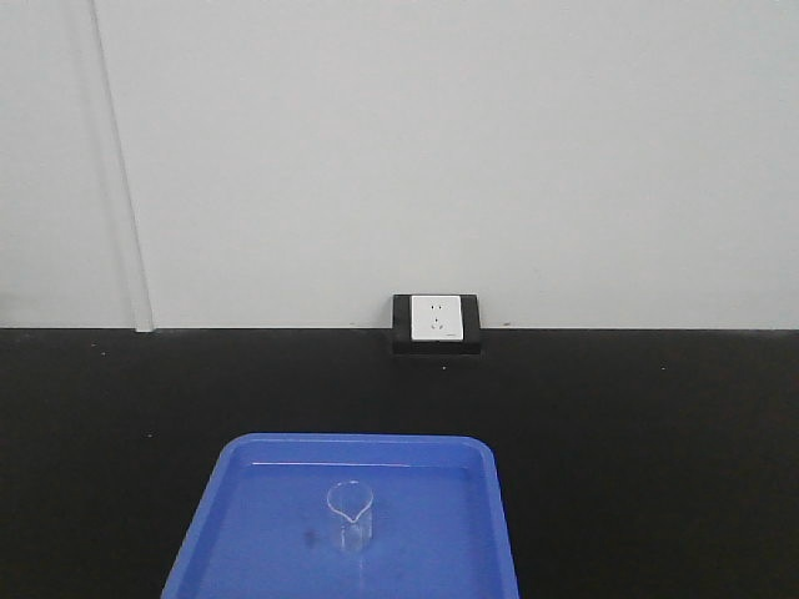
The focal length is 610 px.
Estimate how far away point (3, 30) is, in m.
0.891
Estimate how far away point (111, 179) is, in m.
0.980
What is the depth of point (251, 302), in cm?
107.1
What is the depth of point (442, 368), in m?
0.994
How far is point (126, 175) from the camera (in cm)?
98.0
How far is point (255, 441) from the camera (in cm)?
77.4
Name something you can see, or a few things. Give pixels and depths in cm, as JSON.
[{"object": "blue plastic tray", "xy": [269, 497], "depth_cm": 72.5}]
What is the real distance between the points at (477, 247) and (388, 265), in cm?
15.3
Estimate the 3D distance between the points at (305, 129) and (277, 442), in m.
0.477
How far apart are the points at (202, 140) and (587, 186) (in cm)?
61.5
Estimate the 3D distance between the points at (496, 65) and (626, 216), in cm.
32.9
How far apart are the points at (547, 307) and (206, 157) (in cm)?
62.2
